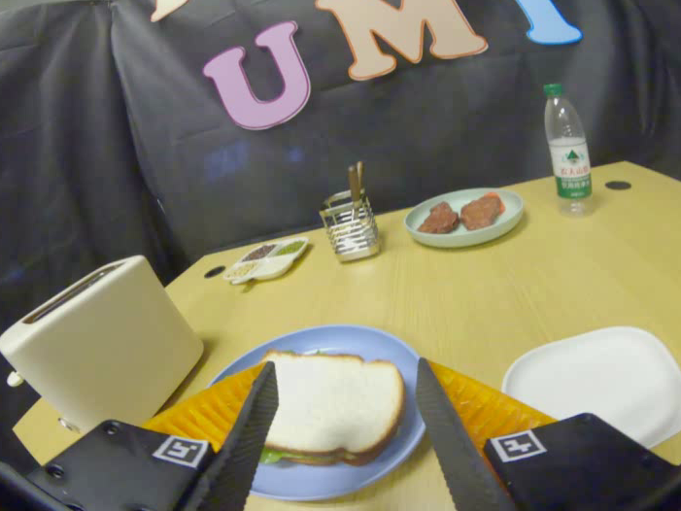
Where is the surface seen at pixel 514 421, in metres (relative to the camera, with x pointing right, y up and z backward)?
(0.058, -0.065, -0.082)

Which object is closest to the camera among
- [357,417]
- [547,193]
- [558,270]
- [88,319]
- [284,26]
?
[357,417]

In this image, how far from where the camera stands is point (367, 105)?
0.708 metres

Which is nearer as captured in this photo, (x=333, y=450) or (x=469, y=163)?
(x=333, y=450)

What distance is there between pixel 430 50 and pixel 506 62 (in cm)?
19.1

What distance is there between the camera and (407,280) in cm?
41.9

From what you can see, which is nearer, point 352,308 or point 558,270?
point 558,270

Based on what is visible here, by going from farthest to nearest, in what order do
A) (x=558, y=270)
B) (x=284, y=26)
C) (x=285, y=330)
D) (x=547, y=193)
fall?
(x=284, y=26)
(x=547, y=193)
(x=285, y=330)
(x=558, y=270)

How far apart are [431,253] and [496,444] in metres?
0.423

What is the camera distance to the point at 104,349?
24.2 cm

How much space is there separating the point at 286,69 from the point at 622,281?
0.883 m

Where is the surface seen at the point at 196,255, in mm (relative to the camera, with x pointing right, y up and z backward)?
(-499, -2, -1028)

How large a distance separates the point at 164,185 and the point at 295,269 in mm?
669

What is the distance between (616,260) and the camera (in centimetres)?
27.0

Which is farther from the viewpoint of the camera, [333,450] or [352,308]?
[352,308]

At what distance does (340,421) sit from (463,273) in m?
0.266

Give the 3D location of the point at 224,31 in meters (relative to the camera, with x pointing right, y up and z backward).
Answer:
(-0.355, 0.753, -0.667)

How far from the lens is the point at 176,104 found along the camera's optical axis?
2.638 ft

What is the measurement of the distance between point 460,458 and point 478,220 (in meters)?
0.459

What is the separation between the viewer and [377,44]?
0.616 metres

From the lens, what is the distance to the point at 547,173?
0.662m

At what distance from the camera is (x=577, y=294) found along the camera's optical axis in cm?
25.8

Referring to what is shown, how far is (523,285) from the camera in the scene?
0.311 m
